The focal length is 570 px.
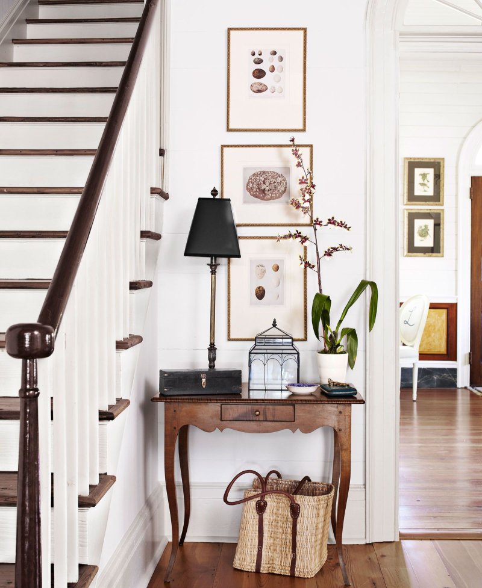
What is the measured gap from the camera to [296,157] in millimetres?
2760

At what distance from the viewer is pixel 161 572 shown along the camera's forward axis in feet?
8.09

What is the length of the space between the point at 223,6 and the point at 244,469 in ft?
7.60

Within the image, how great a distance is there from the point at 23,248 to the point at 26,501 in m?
1.44

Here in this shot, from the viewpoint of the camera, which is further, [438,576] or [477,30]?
[477,30]

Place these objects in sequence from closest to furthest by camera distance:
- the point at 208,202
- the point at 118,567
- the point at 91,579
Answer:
the point at 91,579
the point at 118,567
the point at 208,202

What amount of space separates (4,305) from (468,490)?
2.75 metres

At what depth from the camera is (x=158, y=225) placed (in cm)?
270

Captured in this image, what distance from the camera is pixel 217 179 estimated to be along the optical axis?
9.30ft

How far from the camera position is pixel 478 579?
7.63 ft

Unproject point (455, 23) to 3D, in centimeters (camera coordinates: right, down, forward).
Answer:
(109, -137, 286)

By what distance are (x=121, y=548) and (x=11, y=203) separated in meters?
1.49

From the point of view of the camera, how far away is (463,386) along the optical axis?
6.24 meters

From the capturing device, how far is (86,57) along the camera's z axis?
10.6ft

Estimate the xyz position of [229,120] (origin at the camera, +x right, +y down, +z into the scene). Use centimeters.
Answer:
(-6, -87, 282)

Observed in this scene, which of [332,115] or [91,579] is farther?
[332,115]

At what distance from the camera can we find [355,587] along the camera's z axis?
2.29 meters

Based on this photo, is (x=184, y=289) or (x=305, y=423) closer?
(x=305, y=423)

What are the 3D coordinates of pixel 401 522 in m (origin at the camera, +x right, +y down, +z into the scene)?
(0.83, 1.18, 2.92)

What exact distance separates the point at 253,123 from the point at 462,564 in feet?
7.40

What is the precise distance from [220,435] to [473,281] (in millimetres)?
4417

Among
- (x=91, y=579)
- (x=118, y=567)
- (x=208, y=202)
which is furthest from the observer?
(x=208, y=202)

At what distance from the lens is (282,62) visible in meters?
2.82
